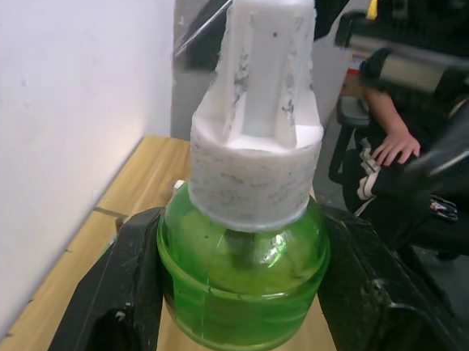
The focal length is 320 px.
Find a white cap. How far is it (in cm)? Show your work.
Location: (257, 131)
Endpoints: (197, 110), (317, 115)
Size in the image = √((317 - 197)² + (115 - 110)²) = 120 px
Real size ≈ 2.2 cm
Distance = focal length × real size / size in the image = 320 × 2.2 / 120 = 5.9 cm
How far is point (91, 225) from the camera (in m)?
0.386
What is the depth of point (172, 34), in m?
0.660
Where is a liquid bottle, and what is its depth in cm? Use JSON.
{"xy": [243, 242], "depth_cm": 6.3}
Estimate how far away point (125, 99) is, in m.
0.473
